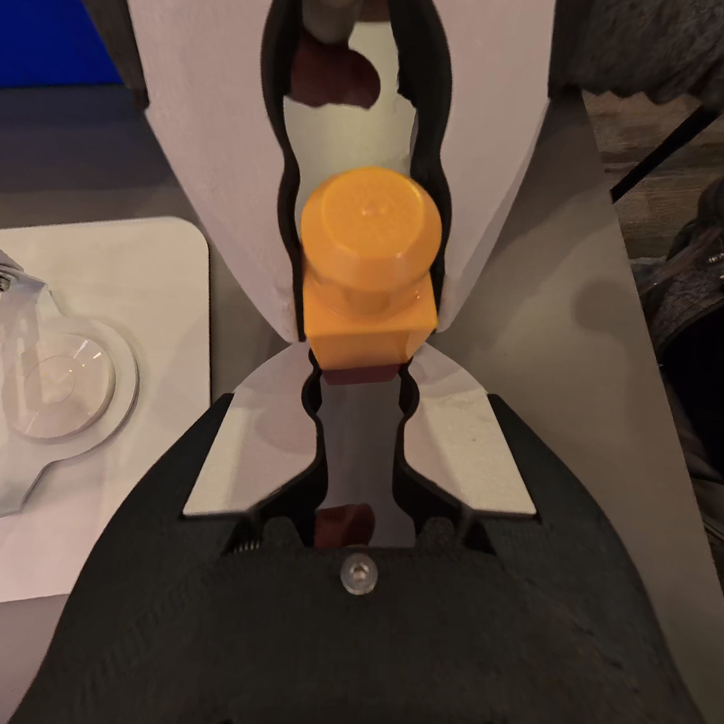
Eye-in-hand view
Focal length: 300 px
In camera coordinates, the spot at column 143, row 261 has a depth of 20.5 centimeters.
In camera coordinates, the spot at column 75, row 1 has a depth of 18.4 centimeters.
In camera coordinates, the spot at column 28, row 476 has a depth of 17.2 centimeters.
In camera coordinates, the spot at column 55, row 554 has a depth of 16.9 centimeters.
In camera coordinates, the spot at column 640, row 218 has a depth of 113.4 centimeters.
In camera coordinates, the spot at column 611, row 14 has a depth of 18.8 centimeters.
